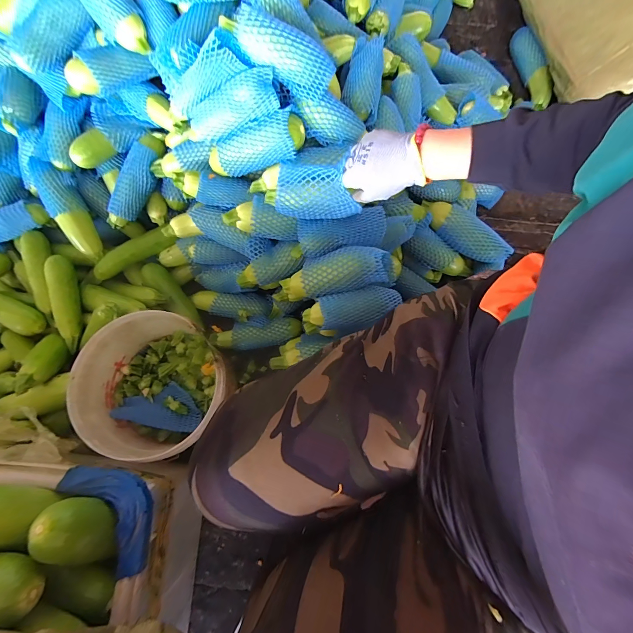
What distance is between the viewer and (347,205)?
575mm

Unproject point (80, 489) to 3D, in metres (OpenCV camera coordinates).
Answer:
(-0.302, 0.221, 0.421)

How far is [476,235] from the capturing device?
0.743 metres

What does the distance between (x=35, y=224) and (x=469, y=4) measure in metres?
1.430

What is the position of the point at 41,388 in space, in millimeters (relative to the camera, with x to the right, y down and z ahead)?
(-526, 138, 630)

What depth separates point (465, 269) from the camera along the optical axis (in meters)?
0.796

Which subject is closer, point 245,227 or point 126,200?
point 245,227

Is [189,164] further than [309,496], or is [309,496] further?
[189,164]

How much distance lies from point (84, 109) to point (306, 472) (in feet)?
2.972

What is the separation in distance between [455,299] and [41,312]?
2.786 ft

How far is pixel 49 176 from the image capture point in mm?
716

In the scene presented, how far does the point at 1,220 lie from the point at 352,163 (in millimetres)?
859

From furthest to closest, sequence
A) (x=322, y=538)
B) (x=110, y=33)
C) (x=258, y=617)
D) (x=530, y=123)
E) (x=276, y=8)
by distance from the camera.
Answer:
(x=110, y=33), (x=276, y=8), (x=322, y=538), (x=530, y=123), (x=258, y=617)

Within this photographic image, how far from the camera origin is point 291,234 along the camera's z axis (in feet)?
2.124

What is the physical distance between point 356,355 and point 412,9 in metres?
0.972

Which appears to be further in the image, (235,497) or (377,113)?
(377,113)

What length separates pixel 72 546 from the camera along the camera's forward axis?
1.182ft

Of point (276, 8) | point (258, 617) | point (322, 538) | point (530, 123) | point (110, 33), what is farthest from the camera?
point (110, 33)

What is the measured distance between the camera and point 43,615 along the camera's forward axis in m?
0.353

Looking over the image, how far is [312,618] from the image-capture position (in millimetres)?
296

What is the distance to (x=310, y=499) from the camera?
34.2 centimetres

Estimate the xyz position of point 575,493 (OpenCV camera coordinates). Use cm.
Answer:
(13.2, 9.0, 16.7)

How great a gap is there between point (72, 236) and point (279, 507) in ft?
2.468
